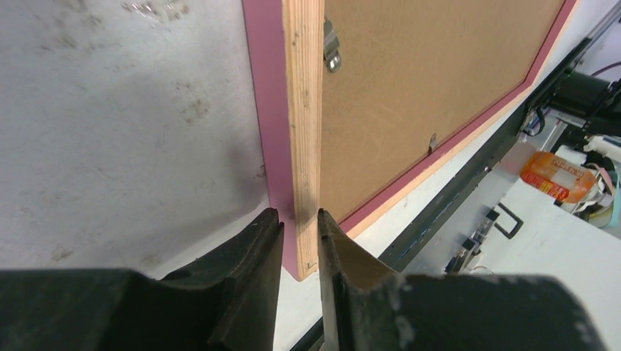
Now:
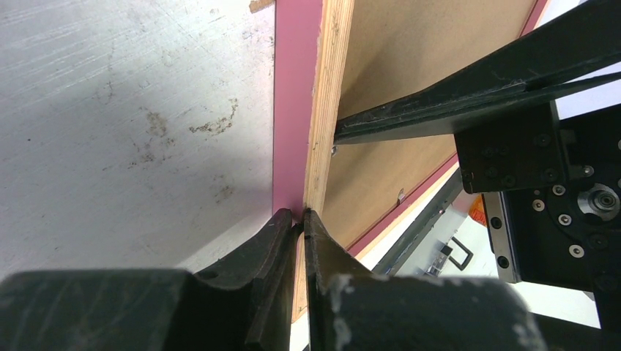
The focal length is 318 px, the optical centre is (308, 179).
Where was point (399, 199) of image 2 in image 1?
[431, 148]
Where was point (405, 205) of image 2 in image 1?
[438, 154]
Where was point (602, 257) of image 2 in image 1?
out of view
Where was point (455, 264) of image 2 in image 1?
[502, 232]
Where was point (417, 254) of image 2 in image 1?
[458, 217]
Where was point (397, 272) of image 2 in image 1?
[435, 234]
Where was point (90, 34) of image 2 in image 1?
out of view
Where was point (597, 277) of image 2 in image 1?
out of view
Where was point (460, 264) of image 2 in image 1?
[508, 232]
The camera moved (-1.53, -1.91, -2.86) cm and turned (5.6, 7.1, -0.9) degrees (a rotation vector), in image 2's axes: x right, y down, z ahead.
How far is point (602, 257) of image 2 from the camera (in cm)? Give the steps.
Same point in image 1: out of view, so can't triangulate
Estimated depth ≈ 12.2 cm
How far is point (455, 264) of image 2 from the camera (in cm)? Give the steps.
Same point in image 1: (502, 232)
Lens distortion: small
Corrected for the turn = (502, 232) rotated by (-5.6, -7.1, 0.9) degrees = (454, 263)
Shift in x = 454 − 455 = -1 px, too small to triangulate
Estimated depth ≈ 240.3 cm
